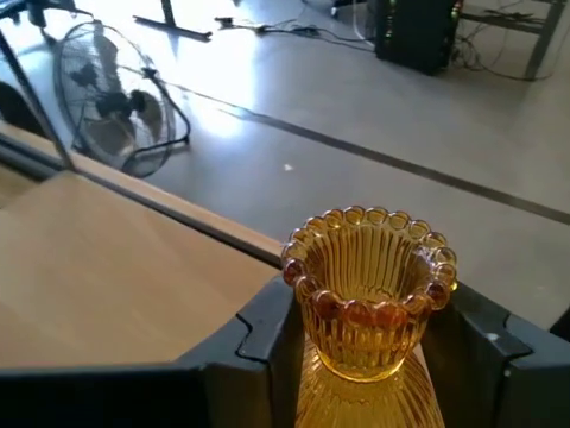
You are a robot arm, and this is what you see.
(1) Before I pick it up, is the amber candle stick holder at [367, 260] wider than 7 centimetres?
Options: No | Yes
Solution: No
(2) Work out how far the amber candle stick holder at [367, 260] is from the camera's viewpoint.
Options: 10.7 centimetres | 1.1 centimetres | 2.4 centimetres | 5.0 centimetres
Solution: 10.7 centimetres
